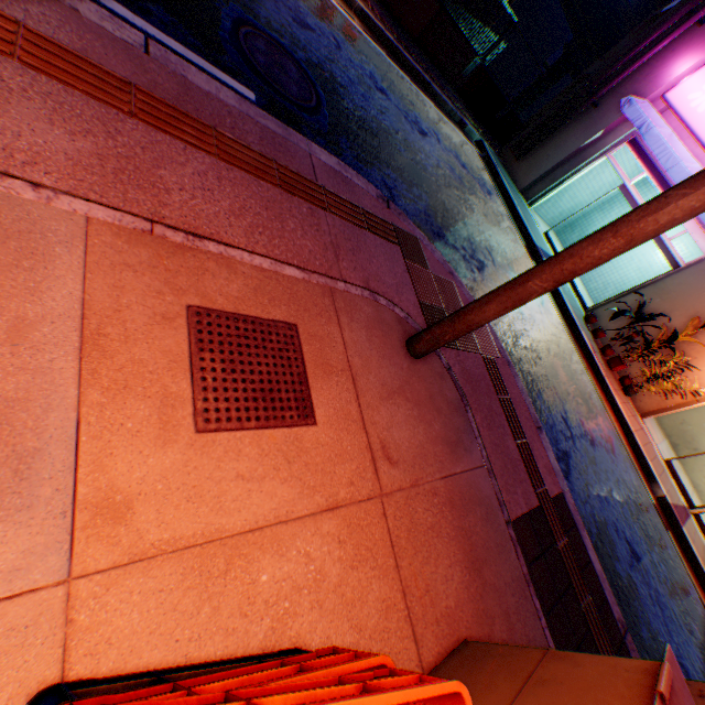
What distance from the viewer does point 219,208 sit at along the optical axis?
222 centimetres

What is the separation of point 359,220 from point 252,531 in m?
2.84

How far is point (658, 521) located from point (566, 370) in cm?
353

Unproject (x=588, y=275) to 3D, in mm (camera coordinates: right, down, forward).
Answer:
(8960, -2903, 13367)

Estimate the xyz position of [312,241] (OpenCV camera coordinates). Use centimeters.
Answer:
(-31, -86, 275)

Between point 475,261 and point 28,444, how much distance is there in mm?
6230

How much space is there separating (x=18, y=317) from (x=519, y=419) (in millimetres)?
4249

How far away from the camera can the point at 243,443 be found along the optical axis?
169 cm

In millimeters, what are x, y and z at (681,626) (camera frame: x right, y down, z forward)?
(5069, 4220, 5434)

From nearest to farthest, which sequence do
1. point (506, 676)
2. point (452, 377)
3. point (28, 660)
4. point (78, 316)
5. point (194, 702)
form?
point (194, 702)
point (28, 660)
point (78, 316)
point (506, 676)
point (452, 377)

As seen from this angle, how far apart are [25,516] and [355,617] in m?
1.42

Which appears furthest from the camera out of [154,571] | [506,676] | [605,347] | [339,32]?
[605,347]

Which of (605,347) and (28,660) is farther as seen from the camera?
(605,347)

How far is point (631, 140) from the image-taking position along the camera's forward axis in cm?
1037

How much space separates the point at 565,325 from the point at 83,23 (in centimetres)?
1002

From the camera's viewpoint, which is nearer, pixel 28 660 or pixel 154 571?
pixel 28 660

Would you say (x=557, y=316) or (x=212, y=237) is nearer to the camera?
(x=212, y=237)

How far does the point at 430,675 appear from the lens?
1.03m

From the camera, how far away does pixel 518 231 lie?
10125mm

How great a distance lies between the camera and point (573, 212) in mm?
13391

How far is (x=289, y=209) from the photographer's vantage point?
2.72 metres

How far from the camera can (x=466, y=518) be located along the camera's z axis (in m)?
2.60

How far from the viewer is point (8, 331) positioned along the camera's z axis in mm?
1266
